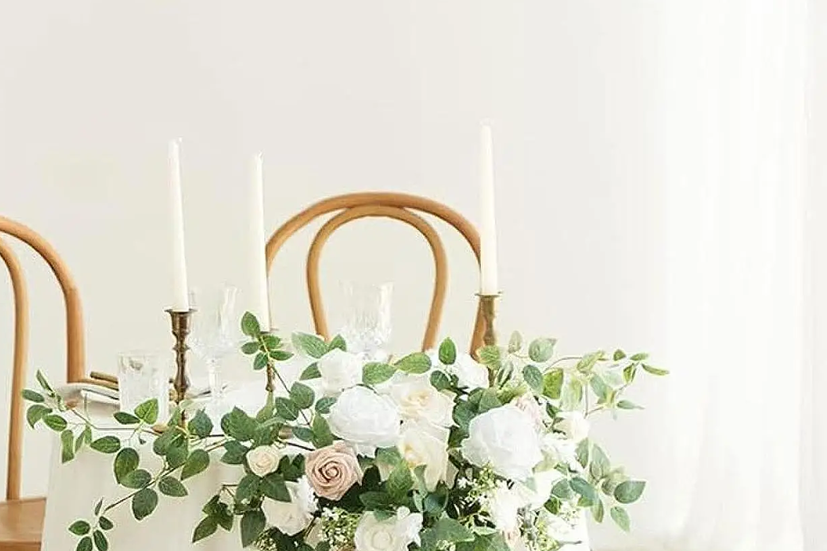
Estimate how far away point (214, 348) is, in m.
2.65
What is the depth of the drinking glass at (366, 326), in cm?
273.8
